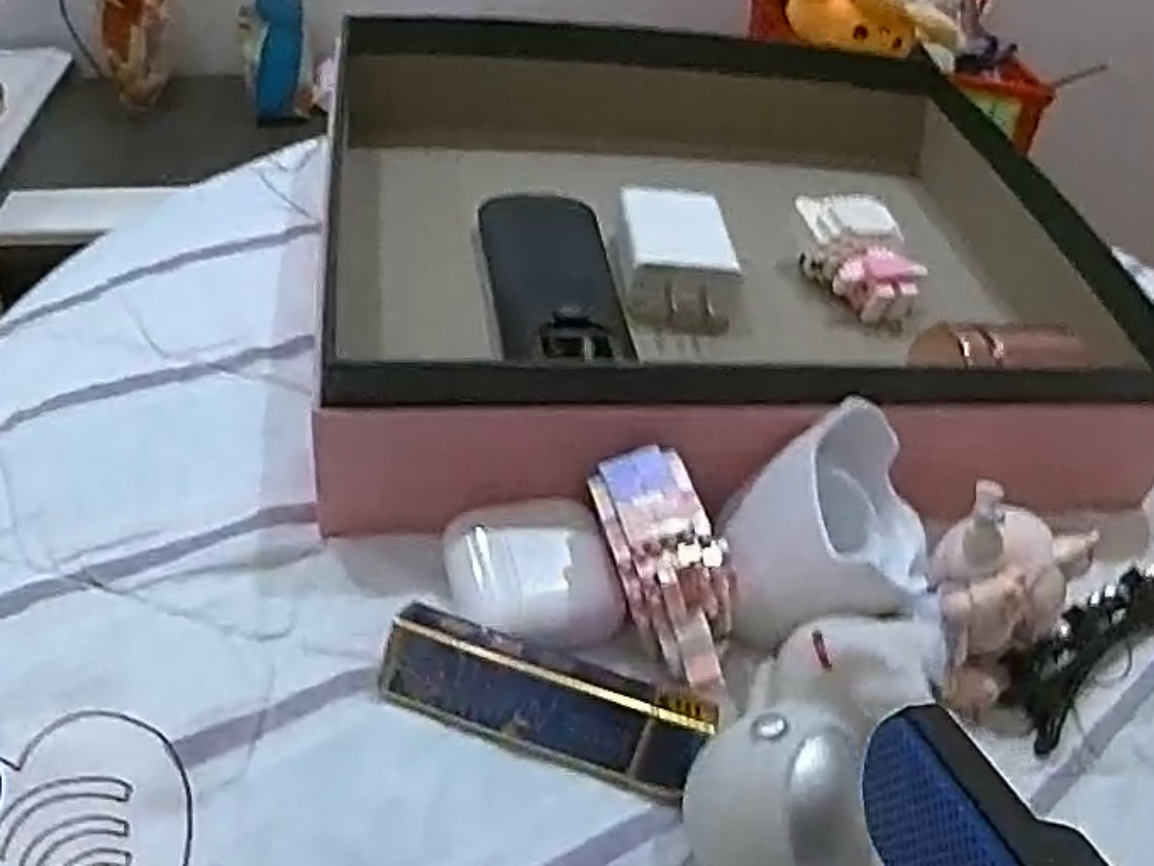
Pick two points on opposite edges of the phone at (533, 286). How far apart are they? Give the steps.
Physical size ~ 4.6 cm
Endpoints: (488, 296), (613, 270)
Apparent size = sqrt((613 - 488)**2 + (296 - 270)**2) = 128 px
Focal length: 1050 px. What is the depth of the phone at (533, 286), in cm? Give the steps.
Depth = focal length * physical size / apparent size = 1050 * 4.6 / 128 = 37.7 cm
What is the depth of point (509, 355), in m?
0.330
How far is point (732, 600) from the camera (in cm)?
25.5
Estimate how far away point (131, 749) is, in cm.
23.0
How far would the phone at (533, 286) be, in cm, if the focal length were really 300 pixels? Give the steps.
Depth = focal length * physical size / apparent size = 300 * 4.6 / 128 = 10.8 cm
